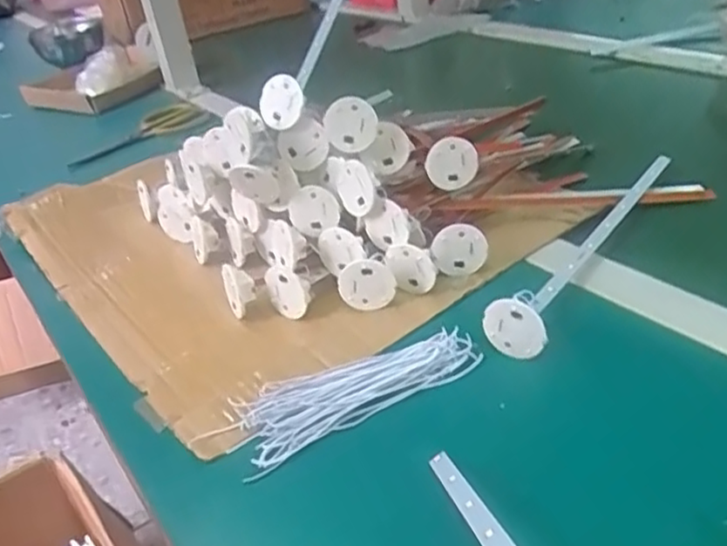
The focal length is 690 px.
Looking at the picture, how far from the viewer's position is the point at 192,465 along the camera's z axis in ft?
1.267

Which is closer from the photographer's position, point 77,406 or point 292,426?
point 292,426

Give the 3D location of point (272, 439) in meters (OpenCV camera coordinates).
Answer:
(-0.051, 0.093, 0.386)

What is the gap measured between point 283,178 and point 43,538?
77.4 centimetres

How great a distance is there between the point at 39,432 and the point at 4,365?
18.6 centimetres

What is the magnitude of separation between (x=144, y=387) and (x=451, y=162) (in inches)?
10.72

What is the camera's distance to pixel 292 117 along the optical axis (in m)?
0.531

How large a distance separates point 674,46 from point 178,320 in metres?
0.764

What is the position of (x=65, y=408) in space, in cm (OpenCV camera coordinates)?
(-74.1, 33.8, 172.3)

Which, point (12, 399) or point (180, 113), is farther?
point (12, 399)

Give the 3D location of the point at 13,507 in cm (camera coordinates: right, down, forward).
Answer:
(-49.2, 32.9, 97.2)

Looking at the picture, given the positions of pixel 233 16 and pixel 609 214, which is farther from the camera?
pixel 233 16

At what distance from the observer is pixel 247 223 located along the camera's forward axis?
0.554 m

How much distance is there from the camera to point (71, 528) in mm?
1009

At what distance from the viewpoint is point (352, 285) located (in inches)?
18.56

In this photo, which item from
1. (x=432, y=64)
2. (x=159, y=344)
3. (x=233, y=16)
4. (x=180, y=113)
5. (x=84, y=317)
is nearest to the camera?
(x=159, y=344)

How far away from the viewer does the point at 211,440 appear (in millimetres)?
399

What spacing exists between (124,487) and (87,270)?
38.64 inches

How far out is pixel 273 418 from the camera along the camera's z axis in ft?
1.297

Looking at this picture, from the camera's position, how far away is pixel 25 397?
69.76 inches

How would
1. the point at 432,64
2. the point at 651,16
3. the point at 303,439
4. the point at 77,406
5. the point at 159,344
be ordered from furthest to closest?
the point at 77,406, the point at 432,64, the point at 651,16, the point at 159,344, the point at 303,439

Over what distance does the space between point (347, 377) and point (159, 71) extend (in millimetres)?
849

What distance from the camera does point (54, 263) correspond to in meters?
0.610
